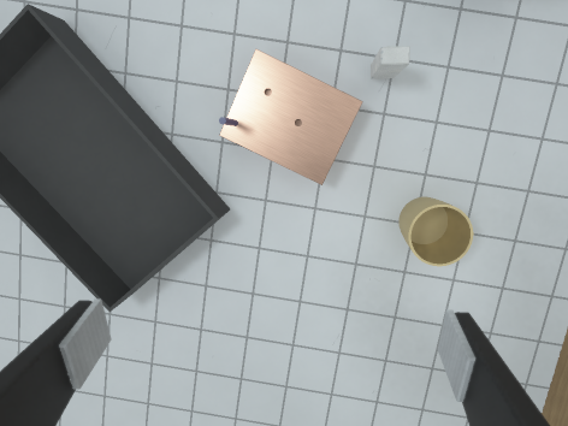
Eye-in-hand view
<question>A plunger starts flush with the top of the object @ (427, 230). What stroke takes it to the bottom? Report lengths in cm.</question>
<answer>5.6</answer>
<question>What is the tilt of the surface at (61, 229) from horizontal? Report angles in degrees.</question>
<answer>90</answer>
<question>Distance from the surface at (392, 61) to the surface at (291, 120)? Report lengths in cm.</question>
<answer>9.5</answer>
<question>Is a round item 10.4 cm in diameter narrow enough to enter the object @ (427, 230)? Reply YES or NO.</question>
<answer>NO</answer>
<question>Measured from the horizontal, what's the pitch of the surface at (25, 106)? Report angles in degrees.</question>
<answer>0</answer>
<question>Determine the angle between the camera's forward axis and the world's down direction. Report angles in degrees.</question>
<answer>12</answer>
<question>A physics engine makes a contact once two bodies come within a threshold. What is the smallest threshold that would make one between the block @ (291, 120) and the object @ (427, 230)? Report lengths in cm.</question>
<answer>7.8</answer>
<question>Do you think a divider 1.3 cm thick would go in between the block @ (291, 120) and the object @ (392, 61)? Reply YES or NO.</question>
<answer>YES</answer>
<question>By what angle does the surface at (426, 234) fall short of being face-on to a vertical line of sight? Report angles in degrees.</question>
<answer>0</answer>
